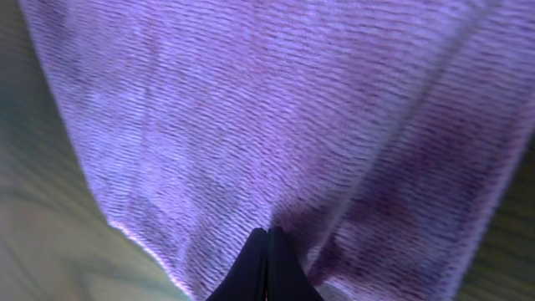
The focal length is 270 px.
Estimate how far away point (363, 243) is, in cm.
9.2
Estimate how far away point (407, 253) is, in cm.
8.8
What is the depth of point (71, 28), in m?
0.14
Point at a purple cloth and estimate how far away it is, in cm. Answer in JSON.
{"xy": [276, 109], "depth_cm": 9.5}
